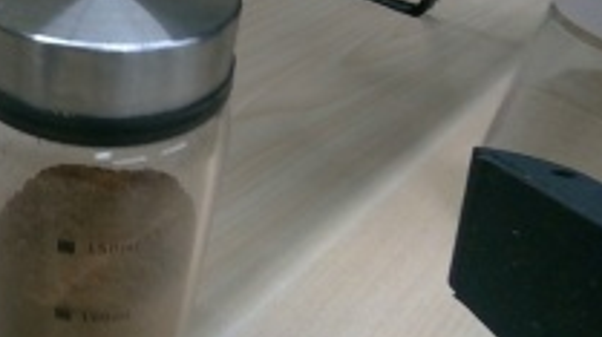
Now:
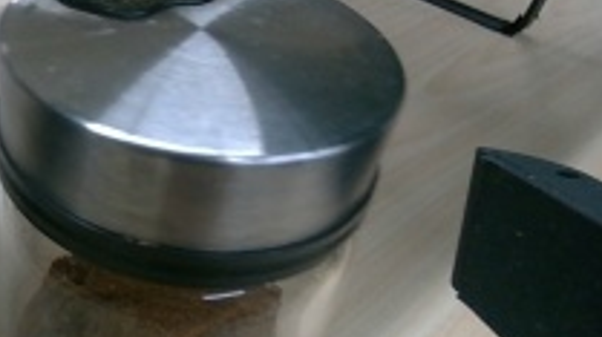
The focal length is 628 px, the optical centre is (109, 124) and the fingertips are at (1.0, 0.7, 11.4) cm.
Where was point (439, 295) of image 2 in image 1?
[340, 220]
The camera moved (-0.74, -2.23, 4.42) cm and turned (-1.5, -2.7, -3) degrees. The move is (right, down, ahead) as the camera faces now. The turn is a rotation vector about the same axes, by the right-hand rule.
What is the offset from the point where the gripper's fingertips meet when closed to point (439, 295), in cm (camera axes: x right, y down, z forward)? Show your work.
Same point in image 1: (340, 220)
Lens distortion: small
Without the rotation = (340, 220) rotated by (1.5, 2.7, 3) degrees = (368, 218)
Parallax in y = 218 - 295 = -77 px
Pixels from centre = 218 - 124 = 94 px
Depth = (focal length * move down - pixels from centre * move ahead) / parallax = (628 * (-2.23) - 94 * 4.42) / (-77) = (-1400.44 - 415.48) / (-77) = -1815.92 / (-77) = 23.6 cm
Right of the camera = (x - centre x) * depth / focal length = (439 - 109) * 23.6 / 628 = 12.4 cm
Down from the camera = (y - centre y) * depth / focal length = (295 - 124) * 23.6 / 628 = 6.4 cm
Offset = (right, down, depth) - fingertips = (12.4, 6.4, 23.6) - (1.0, 0.7, 11.4) = (11.4, 5.7, 12.2) cm
Between the fingers? no
